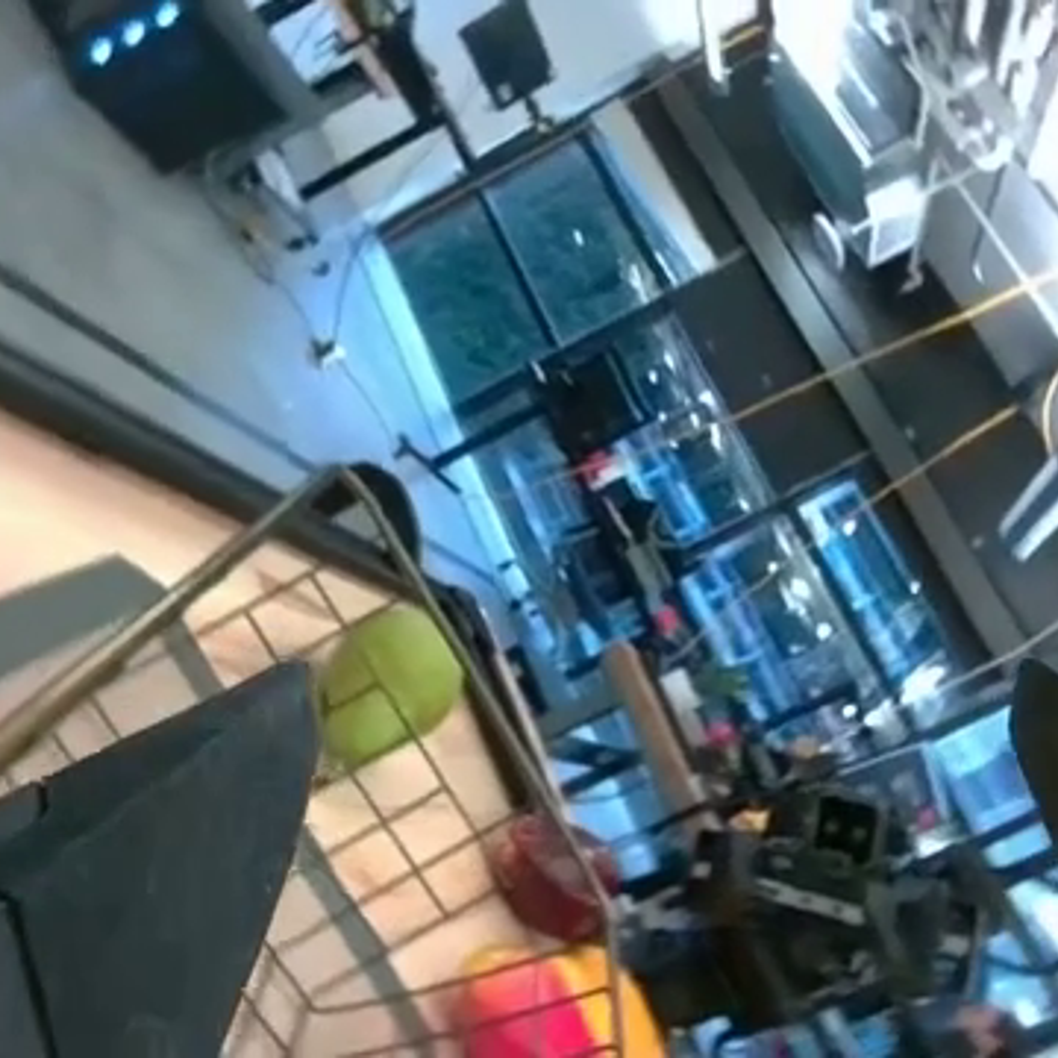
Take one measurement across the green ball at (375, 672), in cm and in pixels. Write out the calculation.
True size ≈ 6.7 cm
Edge pixels: (353, 628), (408, 738)
Apparent size = √((408 - 353)² + (738 - 628)²) = 123 px
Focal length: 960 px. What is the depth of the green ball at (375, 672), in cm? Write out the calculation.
Depth = focal length × true size / apparent size = 960 × 6.7 / 123 = 52.3 cm
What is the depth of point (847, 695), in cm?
365.1
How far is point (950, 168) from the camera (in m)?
3.53
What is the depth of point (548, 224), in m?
4.16
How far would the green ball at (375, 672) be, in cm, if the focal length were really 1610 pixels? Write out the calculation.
Depth = focal length × true size / apparent size = 1610 × 6.7 / 123 = 87.7 cm
